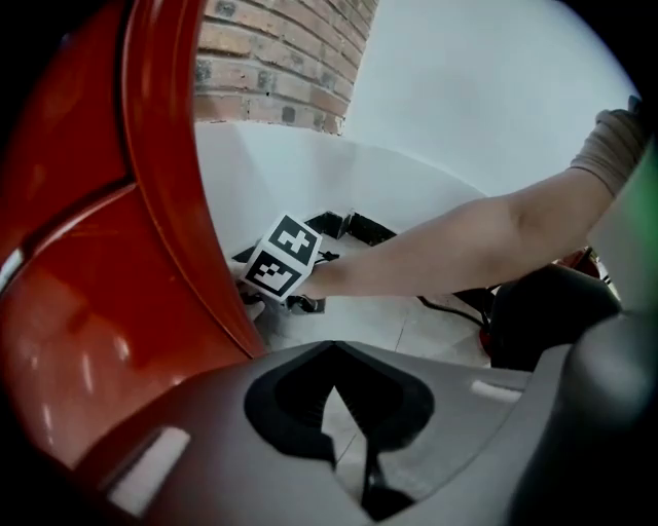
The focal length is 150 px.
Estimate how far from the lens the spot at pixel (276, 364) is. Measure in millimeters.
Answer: About 67 millimeters
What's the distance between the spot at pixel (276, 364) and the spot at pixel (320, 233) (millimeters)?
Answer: About 531 millimeters
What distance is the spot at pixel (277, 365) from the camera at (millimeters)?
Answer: About 66 millimeters
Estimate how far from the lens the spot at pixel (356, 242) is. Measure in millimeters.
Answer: About 584 millimeters
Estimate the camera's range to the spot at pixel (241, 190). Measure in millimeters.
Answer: About 257 millimeters
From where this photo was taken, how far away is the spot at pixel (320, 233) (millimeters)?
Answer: About 572 millimeters
